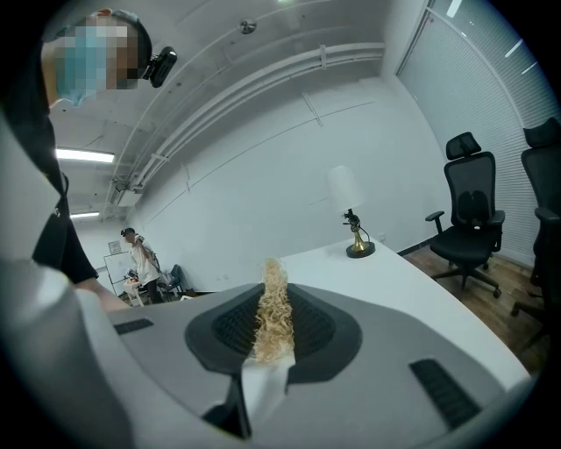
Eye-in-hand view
Query: Based on this photo, what's the distance between the surface at 344,291 and the surface at 308,267?
[a] 0.4 ft
[b] 0.6 ft
[c] 0.9 ft
Result: [c] 0.9 ft
Query: Verify: the surface at 371,197 has smaller depth from the camera than the surface at 210,229.
[a] Yes
[b] No
Result: [a] Yes
Query: Say the depth of the surface at 308,267.
[a] 2.0 ft
[b] 1.0 ft
Result: [a] 2.0 ft
